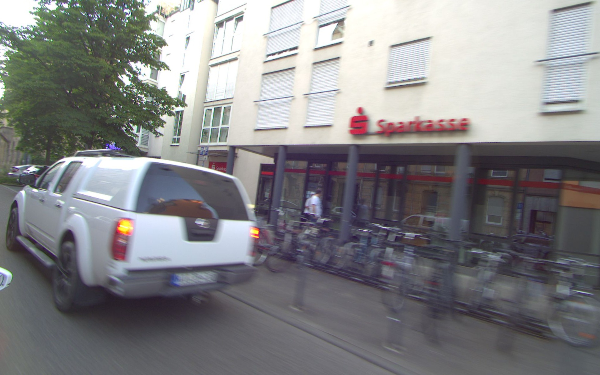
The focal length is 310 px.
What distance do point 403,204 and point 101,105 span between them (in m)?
14.8

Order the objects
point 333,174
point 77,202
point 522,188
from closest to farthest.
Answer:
point 77,202 → point 522,188 → point 333,174

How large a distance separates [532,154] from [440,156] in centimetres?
235

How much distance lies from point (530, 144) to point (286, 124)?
302 inches

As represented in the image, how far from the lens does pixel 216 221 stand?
3522mm

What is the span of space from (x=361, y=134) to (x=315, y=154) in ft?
11.8

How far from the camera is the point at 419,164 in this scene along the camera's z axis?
10.2 m

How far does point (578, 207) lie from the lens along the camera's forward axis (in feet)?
66.3

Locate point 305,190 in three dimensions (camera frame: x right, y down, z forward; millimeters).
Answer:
(165, -228, 13125)

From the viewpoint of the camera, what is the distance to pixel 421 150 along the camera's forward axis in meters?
9.33

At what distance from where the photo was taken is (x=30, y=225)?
4792 millimetres

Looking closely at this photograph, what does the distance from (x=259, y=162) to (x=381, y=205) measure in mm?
16426

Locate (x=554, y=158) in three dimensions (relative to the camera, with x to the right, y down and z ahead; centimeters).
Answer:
(655, -92, 799)

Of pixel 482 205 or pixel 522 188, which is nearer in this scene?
pixel 522 188

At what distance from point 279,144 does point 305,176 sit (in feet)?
10.2

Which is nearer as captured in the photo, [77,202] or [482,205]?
[77,202]

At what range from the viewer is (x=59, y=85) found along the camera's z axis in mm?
14516

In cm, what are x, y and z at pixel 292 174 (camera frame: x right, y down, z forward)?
(-45, -101, 1518)

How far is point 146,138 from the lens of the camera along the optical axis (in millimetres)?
26371

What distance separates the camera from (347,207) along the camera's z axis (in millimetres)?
9777

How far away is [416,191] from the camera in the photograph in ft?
34.4

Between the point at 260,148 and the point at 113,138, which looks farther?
the point at 113,138

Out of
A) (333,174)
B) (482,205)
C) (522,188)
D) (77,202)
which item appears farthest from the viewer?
(333,174)
